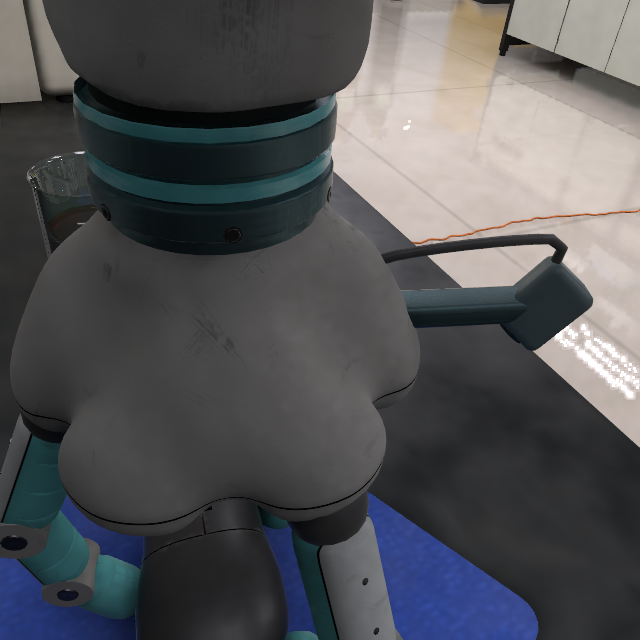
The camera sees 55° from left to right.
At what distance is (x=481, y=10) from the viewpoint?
5962 millimetres

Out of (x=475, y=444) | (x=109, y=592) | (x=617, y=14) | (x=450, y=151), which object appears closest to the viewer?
(x=109, y=592)

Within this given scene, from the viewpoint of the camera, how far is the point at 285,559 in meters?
0.31

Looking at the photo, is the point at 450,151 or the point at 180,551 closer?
the point at 180,551

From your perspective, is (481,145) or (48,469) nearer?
(48,469)

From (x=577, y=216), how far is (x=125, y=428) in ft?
8.91

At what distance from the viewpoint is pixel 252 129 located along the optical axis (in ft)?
0.39

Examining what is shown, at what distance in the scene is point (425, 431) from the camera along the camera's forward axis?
15.37 inches

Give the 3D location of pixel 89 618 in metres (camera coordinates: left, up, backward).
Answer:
(0.105, -0.136, -0.278)

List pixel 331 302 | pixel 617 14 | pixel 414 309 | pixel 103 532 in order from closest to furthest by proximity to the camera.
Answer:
pixel 331 302 < pixel 414 309 < pixel 103 532 < pixel 617 14

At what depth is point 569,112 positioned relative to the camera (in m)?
3.67

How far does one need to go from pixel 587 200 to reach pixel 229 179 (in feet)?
9.47

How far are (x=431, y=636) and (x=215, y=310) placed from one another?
0.22m

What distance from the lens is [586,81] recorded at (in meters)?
4.24

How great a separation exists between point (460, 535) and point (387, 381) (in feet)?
0.63

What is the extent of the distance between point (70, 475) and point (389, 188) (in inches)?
101.77

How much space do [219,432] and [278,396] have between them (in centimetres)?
1.5

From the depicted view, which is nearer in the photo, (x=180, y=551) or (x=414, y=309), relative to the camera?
(x=414, y=309)

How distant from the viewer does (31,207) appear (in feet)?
1.88

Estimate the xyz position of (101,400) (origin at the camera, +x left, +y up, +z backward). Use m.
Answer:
(0.052, -0.019, -0.146)

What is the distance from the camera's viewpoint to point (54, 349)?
0.15 meters

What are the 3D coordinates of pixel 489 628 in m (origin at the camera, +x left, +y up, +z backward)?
(-0.080, -0.146, -0.289)

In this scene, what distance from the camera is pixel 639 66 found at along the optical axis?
362.7 centimetres
